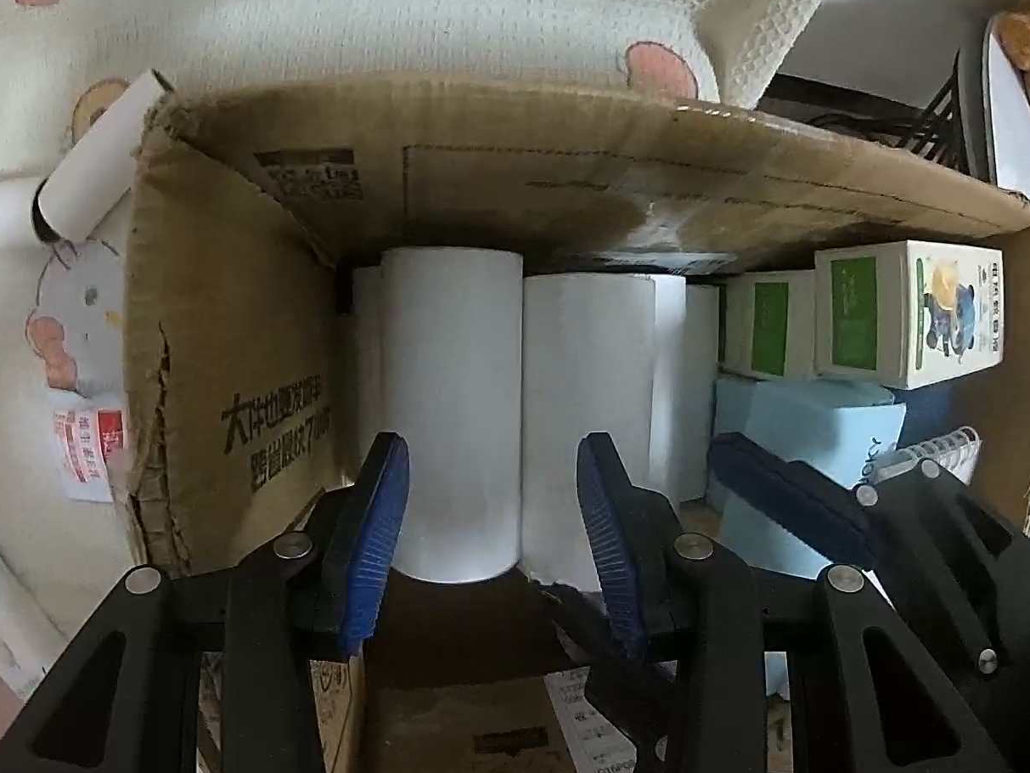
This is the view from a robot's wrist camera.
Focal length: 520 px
(1) Give me the width of the white paper roll at pixel (x=452, y=302), please. Write numbers in words.
Solution: Four centimetres
(2) Say the depth of the cardboard tube at pixel (x=93, y=176). Write numbers in words.
Solution: Twenty centimetres
(3) Could you tell me how far apart the cardboard box at pixel (x=263, y=191) and the cardboard tube at pixel (x=93, y=176) really are? Write numbers in words.
Solution: Nineteen centimetres
(4) Of the white paper roll at pixel (x=452, y=302) and the cardboard box at pixel (x=263, y=191), which sits deeper in the scene?
Solution: The white paper roll
